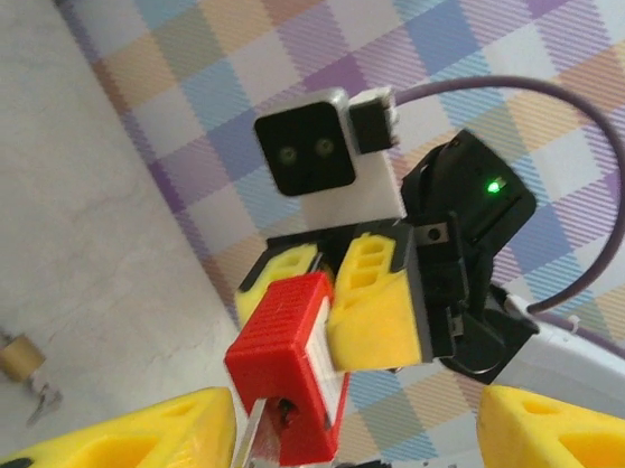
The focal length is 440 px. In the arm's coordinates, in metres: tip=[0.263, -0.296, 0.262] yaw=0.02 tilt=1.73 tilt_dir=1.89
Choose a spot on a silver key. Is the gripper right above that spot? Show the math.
Silver key: pixel (255, 450)
Where the gripper would land: (254, 463)
Gap right in the image ≈ -0.001 m
Gap up in the image ≈ 0.003 m
Image right, in the arm's axes = (cos(yaw), sin(yaw)) = (cos(0.02), sin(0.02)) = (1.000, 0.020)
Image up, in the arm's axes = (-sin(yaw), cos(yaw)) = (-0.020, 1.000)
Move = gap right × image right + gap up × image up = -0.001 × (1.000, 0.020) + 0.003 × (-0.020, 1.000) = (-0.001, 0.003) m
New position = tip + move = (0.263, -0.296) + (-0.001, 0.003) = (0.262, -0.293) m
Distance to move = √((-0.001)² + 0.003²) = 0.003 m
Lined up (within 0.02 m)? 0.003 < 0.02, so yes
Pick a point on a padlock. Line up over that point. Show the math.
Padlock: pixel (286, 356)
Where the gripper would land: (254, 463)
Gap right in the image ≈ -0.013 m (measured in the arm's xy plane; from this camera angle, the point appears right of the landing spot)
Gap up in the image ≈ 0.015 m
Image right, in the arm's axes = (cos(yaw), sin(yaw)) = (cos(0.02), sin(0.02)) = (1.000, 0.020)
Image up, in the arm's axes = (-sin(yaw), cos(yaw)) = (-0.020, 1.000)
Move = gap right × image right + gap up × image up = -0.013 × (1.000, 0.020) + 0.015 × (-0.020, 1.000) = (-0.013, 0.015) m
New position = tip + move = (0.263, -0.296) + (-0.013, 0.015) = (0.250, -0.281) m
Distance to move = √((-0.013)² + 0.015²) = 0.01985 m
Already lined up (within 0.02 m)? 0.01985 < 0.02, so yes
